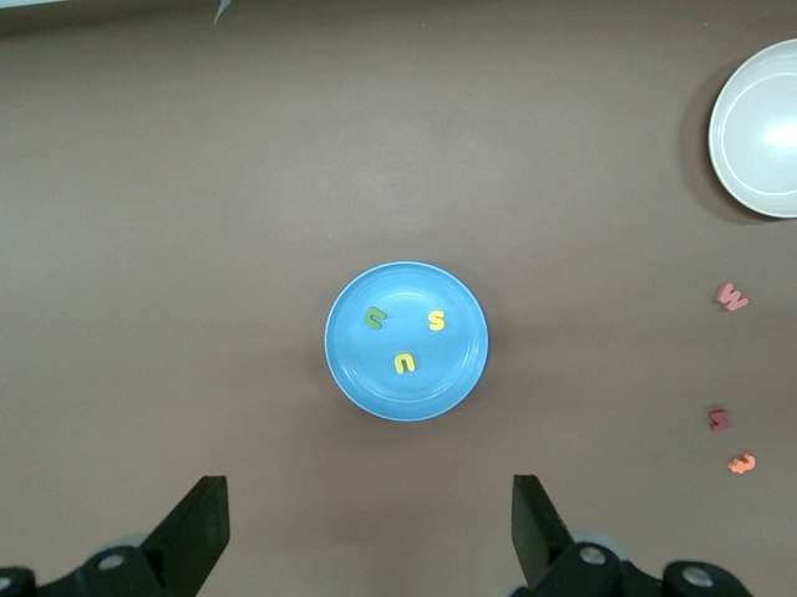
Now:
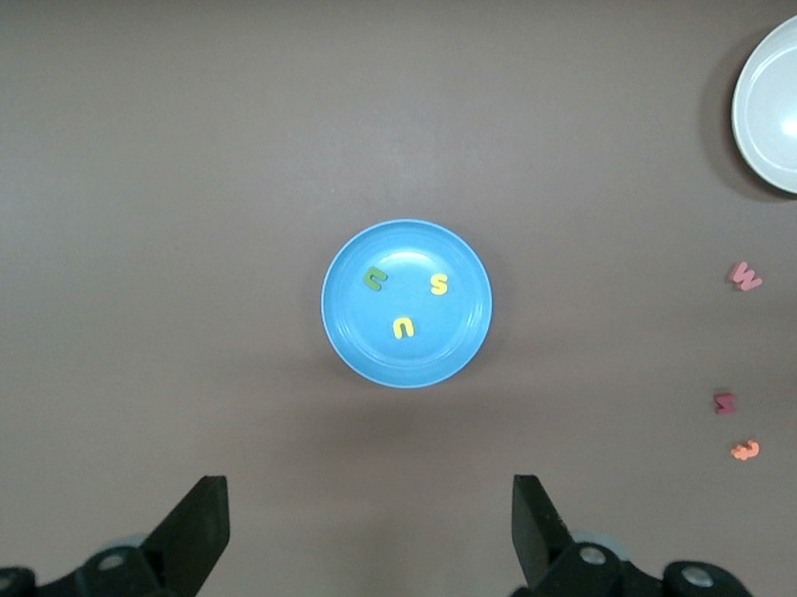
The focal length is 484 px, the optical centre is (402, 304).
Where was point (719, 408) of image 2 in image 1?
[714, 424]
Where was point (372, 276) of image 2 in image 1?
[372, 316]
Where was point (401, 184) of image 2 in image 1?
[395, 227]
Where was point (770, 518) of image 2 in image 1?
[770, 528]
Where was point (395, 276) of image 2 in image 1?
[394, 315]
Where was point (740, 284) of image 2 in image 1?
[727, 304]
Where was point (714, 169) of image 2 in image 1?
[695, 196]
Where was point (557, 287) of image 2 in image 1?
[550, 317]
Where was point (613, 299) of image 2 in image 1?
[605, 325]
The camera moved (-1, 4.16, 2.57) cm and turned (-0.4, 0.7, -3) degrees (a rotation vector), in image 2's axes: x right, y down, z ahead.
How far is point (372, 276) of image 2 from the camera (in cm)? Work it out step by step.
In image 1: (372, 316)
Lens distortion: small
Corrected for the turn = (372, 316) rotated by (0.4, -0.7, 3) degrees = (366, 311)
Parallax in y = 311 - 276 = 35 px
Pixels from centre = 311 - 304 = 7 px
Depth = (focal length · move down - pixels from centre · move ahead) / parallax = (484 · 4.16 - 7 · 2.57) / 35 = (2013.44 - 17.99) / 35 = 1995.45 / 35 = 57.0 cm
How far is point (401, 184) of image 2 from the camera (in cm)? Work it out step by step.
In image 1: (395, 227)
Lens distortion: small
Corrected for the turn = (395, 227) rotated by (0.4, -0.7, 3) degrees = (393, 223)
Parallax in y = 223 - 184 = 39 px
Pixels from centre = 223 - 304 = -81 px
Depth = (focal length · move down - pixels from centre · move ahead) / parallax = (484 · 4.16 - (-81) · 2.57) / 39 = (2013.44 - (-208.17)) / 39 = 2221.61 / 39 = 57.0 cm
